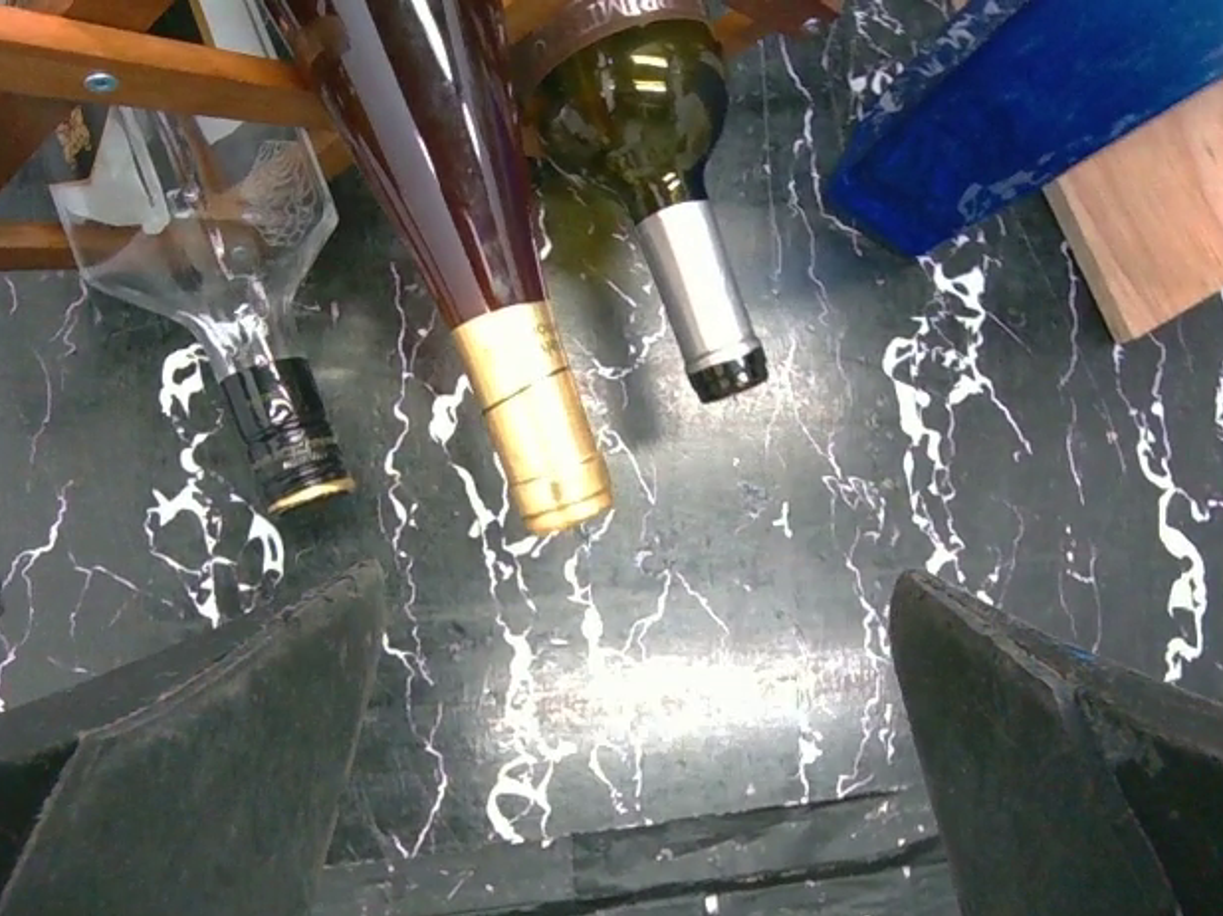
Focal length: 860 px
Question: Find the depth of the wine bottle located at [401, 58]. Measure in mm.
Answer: 219 millimetres.

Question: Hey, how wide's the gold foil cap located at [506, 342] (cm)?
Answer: 2.6 centimetres.

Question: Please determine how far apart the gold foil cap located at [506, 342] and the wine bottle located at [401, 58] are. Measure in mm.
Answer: 76 millimetres.

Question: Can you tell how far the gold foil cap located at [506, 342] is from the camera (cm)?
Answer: 23.2 centimetres.

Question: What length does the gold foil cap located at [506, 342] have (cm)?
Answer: 6.1 centimetres.

